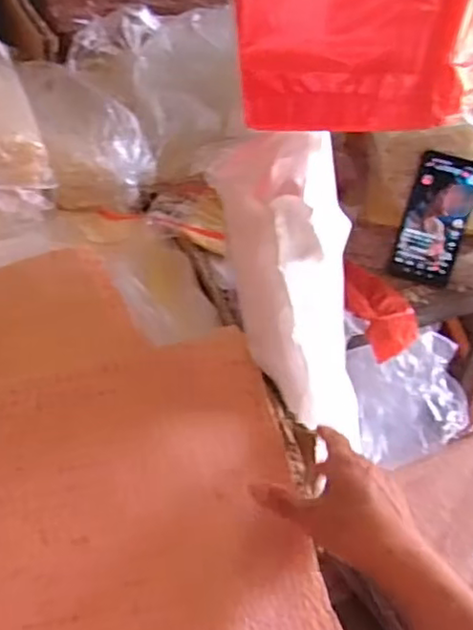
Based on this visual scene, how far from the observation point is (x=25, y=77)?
0.91 meters

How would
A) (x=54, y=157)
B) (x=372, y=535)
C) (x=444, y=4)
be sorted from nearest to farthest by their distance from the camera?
(x=444, y=4)
(x=372, y=535)
(x=54, y=157)

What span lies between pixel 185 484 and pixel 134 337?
0.502 ft

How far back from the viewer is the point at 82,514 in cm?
46.6

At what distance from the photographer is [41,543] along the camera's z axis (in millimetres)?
449

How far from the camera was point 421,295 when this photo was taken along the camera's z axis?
2.542 feet

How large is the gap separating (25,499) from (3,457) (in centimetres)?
4.3

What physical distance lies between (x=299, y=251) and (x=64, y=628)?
0.30 meters

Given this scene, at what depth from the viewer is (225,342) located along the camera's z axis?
1.883 ft

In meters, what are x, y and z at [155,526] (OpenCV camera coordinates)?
(-0.058, 0.151, 0.465)

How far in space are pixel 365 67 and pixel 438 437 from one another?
1.678 feet

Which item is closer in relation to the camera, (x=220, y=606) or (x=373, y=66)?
(x=373, y=66)

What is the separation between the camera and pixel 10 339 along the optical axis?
568 millimetres

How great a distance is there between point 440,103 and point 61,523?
1.210 ft

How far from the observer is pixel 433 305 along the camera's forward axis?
0.77 meters

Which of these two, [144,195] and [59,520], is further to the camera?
[144,195]

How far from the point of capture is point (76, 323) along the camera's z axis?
22.91 inches

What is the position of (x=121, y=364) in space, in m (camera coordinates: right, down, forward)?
(-0.099, 0.043, 0.558)

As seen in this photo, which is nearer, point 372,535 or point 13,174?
point 372,535

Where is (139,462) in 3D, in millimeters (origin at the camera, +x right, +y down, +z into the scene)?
(-75, 113, 497)

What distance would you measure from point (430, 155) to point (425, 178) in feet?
0.09

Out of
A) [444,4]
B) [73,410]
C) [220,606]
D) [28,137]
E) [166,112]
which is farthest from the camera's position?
[166,112]

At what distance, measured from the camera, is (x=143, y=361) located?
0.56m
